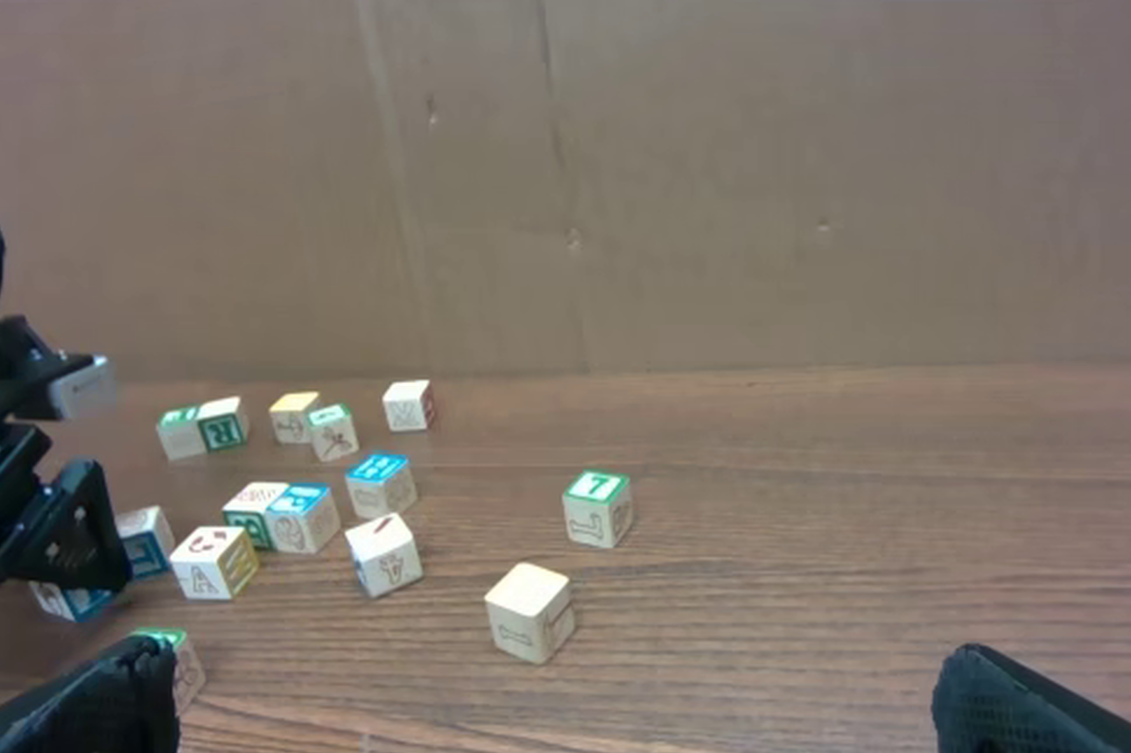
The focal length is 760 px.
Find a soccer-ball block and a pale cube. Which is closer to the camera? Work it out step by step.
Soccer-ball block: at (595, 500), depth ≈ 41.4 cm
Pale cube: at (528, 602), depth ≈ 34.5 cm
Compare the depths: 34.5 < 41.4
Closer to the camera: pale cube
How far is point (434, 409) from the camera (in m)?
0.607
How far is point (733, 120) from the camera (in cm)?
54.0
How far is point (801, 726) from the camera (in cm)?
30.3
